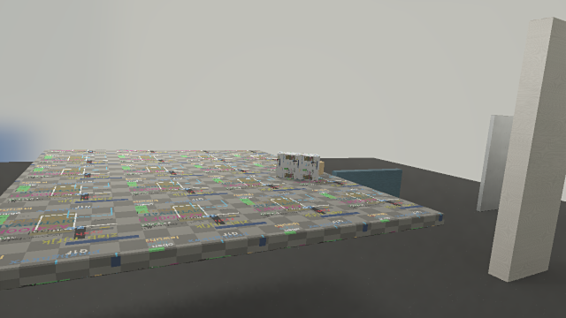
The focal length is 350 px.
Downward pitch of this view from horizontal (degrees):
8
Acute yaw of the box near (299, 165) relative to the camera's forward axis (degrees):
87
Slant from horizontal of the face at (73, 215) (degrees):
0
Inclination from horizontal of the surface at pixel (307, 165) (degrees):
90
